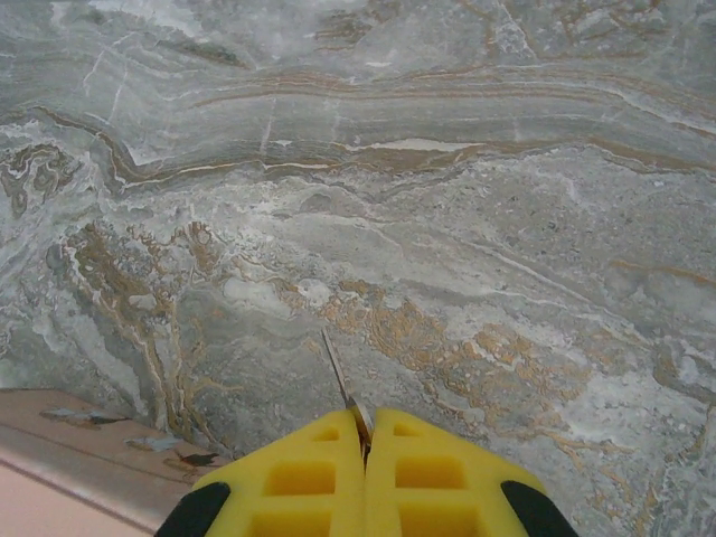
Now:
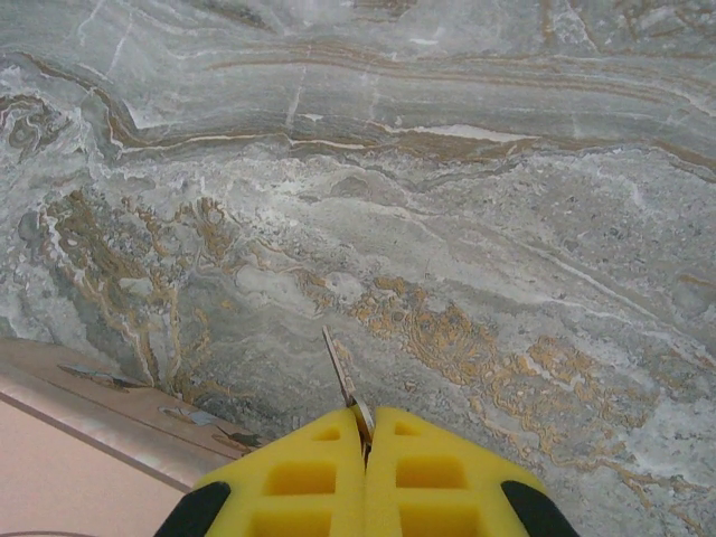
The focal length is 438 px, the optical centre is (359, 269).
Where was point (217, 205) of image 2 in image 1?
[205, 227]
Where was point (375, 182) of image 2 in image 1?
[338, 197]
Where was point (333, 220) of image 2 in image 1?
[303, 234]
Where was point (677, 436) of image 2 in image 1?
[607, 406]
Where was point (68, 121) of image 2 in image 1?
[80, 164]
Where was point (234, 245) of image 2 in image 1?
[221, 261]
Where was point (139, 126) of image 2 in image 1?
[137, 163]
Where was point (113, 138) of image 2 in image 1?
[117, 175]
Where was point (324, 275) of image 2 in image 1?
[297, 282]
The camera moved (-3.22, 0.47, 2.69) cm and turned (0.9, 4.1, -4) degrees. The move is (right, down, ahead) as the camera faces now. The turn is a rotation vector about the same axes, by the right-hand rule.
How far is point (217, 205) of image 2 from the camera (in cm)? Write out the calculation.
Match in image 1: (205, 227)
Lens distortion: small
Corrected for the turn = (205, 227) rotated by (-0.9, -4.1, 4) degrees = (172, 221)
Disparity in x = 172 - 217 = -45 px
Pixels from centre = 172 - 359 = -187 px
Depth = (focal length * move right - pixels from centre * move ahead) / disparity = (438 * (-3.22) - (-187) * 2.69) / (-45) = (-1410.36 - (-503.03)) / (-45) = -907.33 / (-45) = 20.2 cm
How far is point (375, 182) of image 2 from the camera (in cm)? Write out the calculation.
Match in image 1: (338, 197)
Lens distortion: small
Corrected for the turn = (338, 197) rotated by (-0.9, -4.1, 4) degrees = (311, 201)
Disparity in x = 311 - 375 = -64 px
Pixels from centre = 311 - 359 = -48 px
Depth = (focal length * move right - pixels from centre * move ahead) / disparity = (438 * (-3.22) - (-48) * 2.69) / (-64) = (-1410.36 - (-129.12)) / (-64) = -1281.24 / (-64) = 20.0 cm
